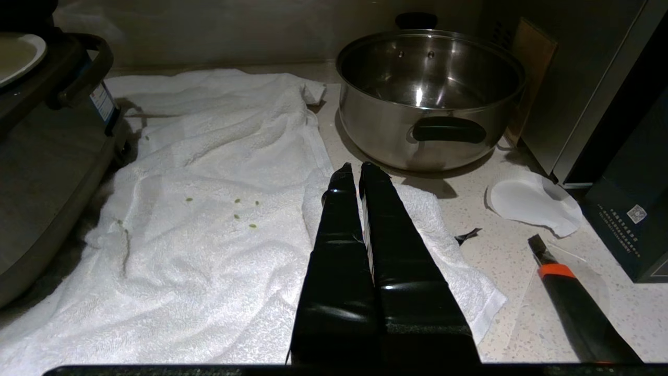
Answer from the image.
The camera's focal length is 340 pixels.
How wide is the steel pan, so I know how far to open the claw (millimeters)? Format: JSON

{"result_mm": 207}

Find the distance between the steel pan and the camera. (in millimeters) Format: JSON

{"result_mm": 392}

how far is the steel pan from the white towel in real life
(in millimeters) Format: JSON

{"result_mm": 254}

how far away is the white towel from the camera in this shot
(in millimeters) Format: JSON

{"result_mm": 460}

